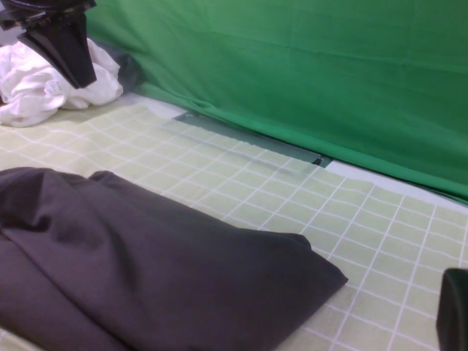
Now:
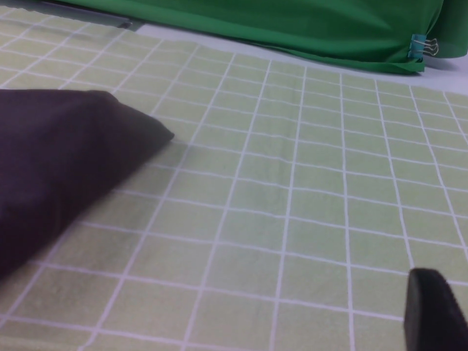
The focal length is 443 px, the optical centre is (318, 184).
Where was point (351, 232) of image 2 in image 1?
out of view
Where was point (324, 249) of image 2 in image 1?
out of view
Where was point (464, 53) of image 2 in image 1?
out of view
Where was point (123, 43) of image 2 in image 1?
[315, 180]
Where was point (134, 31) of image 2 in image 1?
[323, 167]
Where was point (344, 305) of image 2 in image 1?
out of view
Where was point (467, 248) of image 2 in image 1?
out of view
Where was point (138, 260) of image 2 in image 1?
out of view
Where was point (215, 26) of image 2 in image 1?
[390, 169]
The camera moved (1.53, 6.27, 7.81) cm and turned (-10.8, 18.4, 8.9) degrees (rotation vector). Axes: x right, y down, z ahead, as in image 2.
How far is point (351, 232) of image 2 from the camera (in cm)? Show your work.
Match in image 1: out of view, so can't triangulate
Depth by eye ≈ 34.8 cm
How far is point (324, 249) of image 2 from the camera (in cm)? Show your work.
Match in image 1: out of view, so can't triangulate
Depth by eye ≈ 32.7 cm
